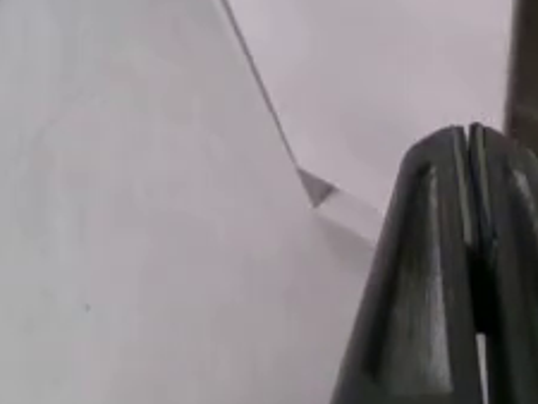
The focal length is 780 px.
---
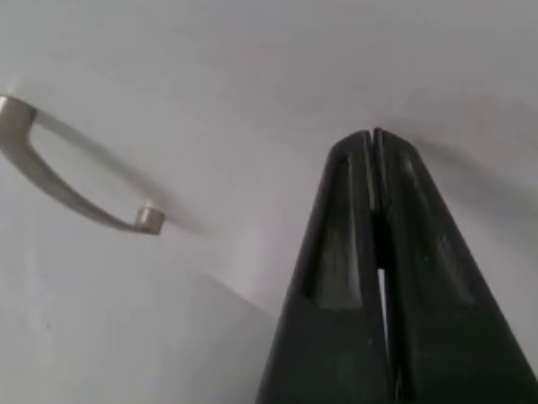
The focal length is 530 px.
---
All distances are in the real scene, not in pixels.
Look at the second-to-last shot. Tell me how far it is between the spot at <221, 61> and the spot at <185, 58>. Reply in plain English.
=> Straight-line distance, the spot at <221, 61> to the spot at <185, 58>: 0.07 m.
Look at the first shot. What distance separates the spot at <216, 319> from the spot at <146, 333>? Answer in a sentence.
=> The straight-line distance between the spot at <216, 319> and the spot at <146, 333> is 0.10 m.
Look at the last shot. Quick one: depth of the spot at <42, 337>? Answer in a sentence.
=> Measured from the camera, the spot at <42, 337> is 1.07 m away.
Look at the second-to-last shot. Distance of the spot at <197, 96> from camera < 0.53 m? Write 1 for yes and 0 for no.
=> 0
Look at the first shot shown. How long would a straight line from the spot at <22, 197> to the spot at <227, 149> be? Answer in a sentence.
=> The estimated distance from the spot at <227, 149> to the spot at <22, 197> is 0.33 m.
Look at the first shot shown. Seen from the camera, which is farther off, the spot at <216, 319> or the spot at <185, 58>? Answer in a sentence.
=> Between the spot at <216, 319> and the spot at <185, 58>, the greater distance from the camera belongs to the spot at <185, 58>.
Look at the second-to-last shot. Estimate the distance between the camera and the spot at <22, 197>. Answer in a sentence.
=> From where the picture was taken, the spot at <22, 197> is about 1.30 m away.
